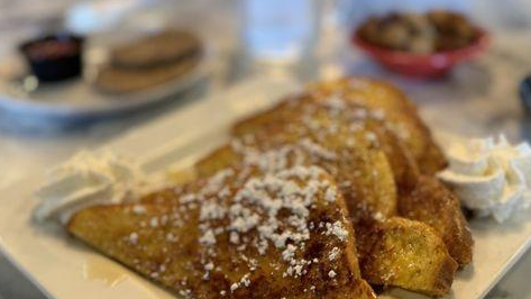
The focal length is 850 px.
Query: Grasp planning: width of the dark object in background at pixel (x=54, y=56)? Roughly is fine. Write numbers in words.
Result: Fifty-three millimetres.
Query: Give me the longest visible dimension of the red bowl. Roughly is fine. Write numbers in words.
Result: One hundred seventeen millimetres.
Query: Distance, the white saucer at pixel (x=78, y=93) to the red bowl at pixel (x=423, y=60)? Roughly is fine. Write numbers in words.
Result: Three hundred two millimetres.
